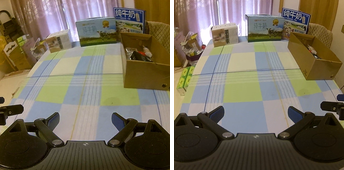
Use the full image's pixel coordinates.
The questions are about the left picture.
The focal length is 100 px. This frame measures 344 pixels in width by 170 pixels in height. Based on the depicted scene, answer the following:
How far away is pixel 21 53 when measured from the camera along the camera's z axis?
3.478ft

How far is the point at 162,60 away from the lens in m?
0.355

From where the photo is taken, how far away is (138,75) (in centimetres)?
31.0

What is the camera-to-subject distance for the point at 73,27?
143.8 cm

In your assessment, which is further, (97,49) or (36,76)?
(97,49)

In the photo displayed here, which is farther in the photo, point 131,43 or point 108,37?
point 108,37

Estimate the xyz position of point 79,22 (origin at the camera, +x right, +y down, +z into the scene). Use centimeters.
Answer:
(-4.1, -42.2, 56.5)

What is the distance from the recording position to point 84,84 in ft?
1.402

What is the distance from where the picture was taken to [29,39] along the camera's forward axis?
1252 millimetres

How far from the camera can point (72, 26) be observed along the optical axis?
142.6 centimetres

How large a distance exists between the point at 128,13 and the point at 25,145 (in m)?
0.750

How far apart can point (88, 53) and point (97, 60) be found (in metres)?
0.110

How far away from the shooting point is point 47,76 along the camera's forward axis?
0.523 meters

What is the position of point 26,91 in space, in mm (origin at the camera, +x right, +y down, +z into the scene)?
(-327, 31, 474)

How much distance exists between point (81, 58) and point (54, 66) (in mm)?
172

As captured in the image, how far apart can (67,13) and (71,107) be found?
5.101 feet

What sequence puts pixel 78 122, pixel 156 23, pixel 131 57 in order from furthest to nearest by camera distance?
pixel 156 23 > pixel 131 57 > pixel 78 122
